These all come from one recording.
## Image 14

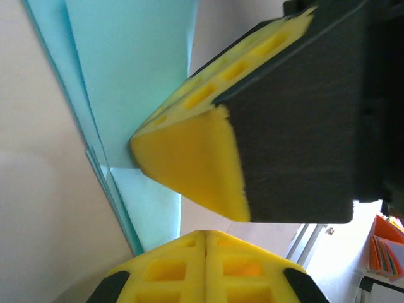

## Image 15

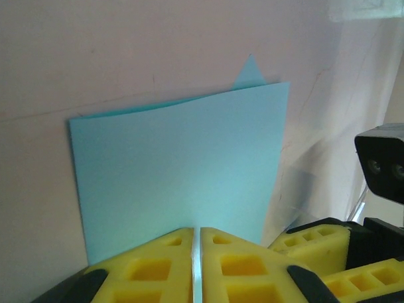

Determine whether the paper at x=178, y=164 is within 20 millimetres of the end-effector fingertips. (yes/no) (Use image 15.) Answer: no
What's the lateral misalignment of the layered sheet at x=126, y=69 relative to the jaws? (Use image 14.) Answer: left 26 millimetres
